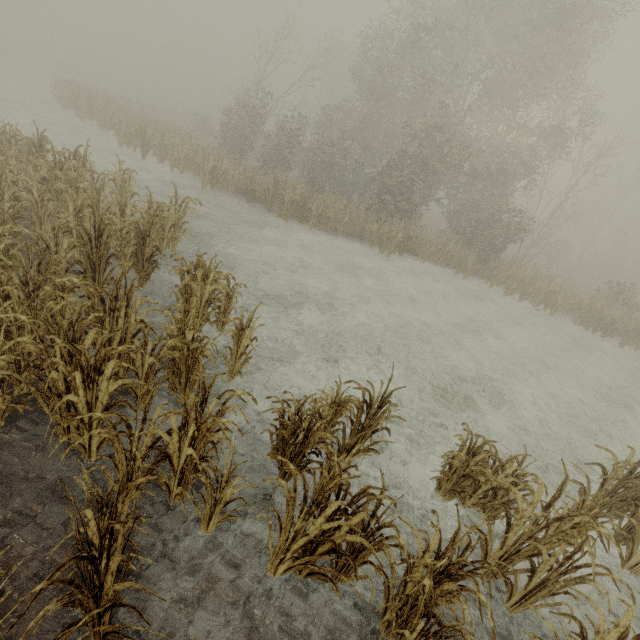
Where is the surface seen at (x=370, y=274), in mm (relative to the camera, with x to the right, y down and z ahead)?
(2203, -1985, 13961)

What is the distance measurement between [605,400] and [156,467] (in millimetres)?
13343

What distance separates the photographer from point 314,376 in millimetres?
6680

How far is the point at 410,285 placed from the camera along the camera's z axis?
14539mm

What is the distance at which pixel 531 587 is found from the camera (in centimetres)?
370

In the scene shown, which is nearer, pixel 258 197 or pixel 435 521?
pixel 435 521

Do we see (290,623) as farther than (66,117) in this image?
No

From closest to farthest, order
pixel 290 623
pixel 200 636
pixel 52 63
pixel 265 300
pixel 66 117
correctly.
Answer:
1. pixel 200 636
2. pixel 290 623
3. pixel 265 300
4. pixel 66 117
5. pixel 52 63

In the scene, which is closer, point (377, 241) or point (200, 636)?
point (200, 636)

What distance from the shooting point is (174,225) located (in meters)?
8.84

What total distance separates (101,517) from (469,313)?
14.1 m

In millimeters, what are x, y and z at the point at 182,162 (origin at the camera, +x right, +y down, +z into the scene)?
(-7781, -8913, 18109)

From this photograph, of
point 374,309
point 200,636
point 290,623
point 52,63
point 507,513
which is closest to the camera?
point 200,636

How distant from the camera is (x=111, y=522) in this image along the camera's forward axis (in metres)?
1.83

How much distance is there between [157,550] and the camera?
3314 millimetres

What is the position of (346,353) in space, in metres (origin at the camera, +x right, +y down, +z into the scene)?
(0.65, 0.82, 7.87)

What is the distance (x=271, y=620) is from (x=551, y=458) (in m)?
6.72

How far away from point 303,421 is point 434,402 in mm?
4224

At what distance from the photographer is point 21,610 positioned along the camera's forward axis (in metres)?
2.66

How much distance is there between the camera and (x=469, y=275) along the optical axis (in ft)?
60.4

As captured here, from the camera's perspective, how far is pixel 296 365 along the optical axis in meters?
6.79

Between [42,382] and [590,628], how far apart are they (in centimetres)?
723

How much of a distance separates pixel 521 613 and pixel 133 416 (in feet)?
18.6
